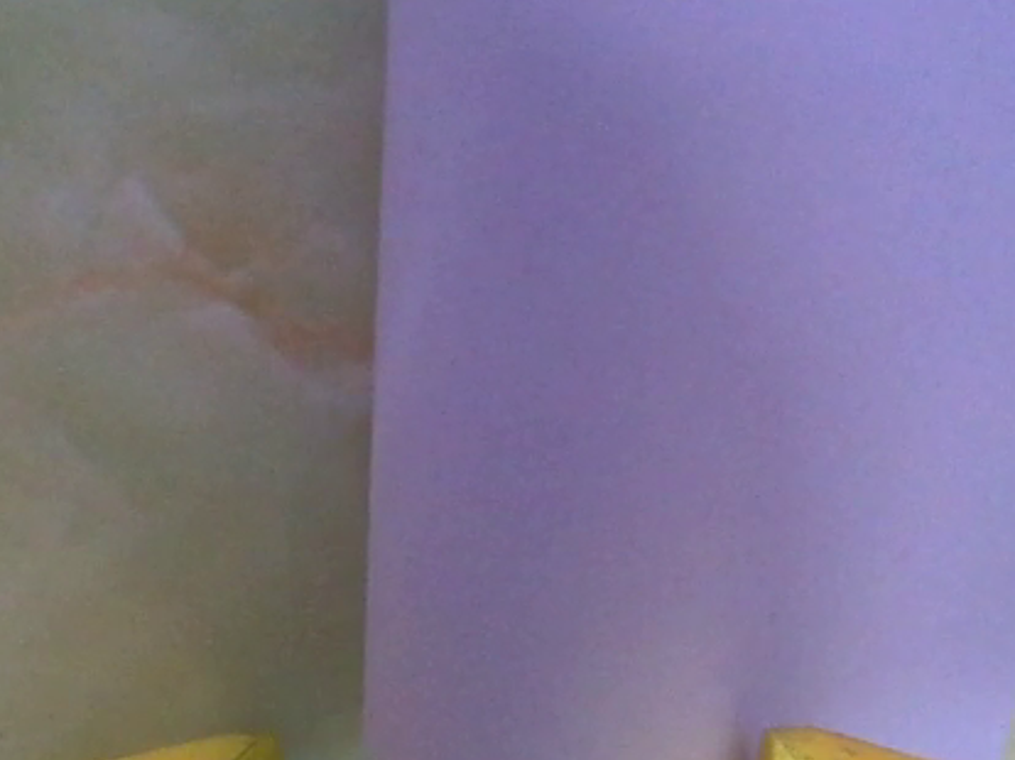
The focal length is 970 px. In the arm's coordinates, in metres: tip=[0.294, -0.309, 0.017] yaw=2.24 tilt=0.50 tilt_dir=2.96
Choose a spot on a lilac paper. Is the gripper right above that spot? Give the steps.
Lilac paper: pixel (758, 138)
Where the gripper would land: (502, 704)
Gap right in the picture: about 0.025 m
Gap up in the picture: about 0.056 m
Picture right, in the arm's axes = (cos(yaw), sin(yaw)) = (cos(2.24), sin(2.24)) = (-0.620, 0.784)
Picture up, in the arm's axes = (-sin(yaw), cos(yaw)) = (-0.784, -0.620)
Move = gap right * picture right + gap up * picture up = 0.025 * (-0.620, 0.784) + 0.056 * (-0.784, -0.620) = (-0.059, -0.015) m
Goal = tip + move = (0.294, -0.309) + (-0.059, -0.015) = (0.235, -0.324) m
Length of the move = sqrt((-0.059)^2 + (-0.015)^2) = 0.061 m
Lined up (within 0.02 m)? 0.061 >= 0.02, so no
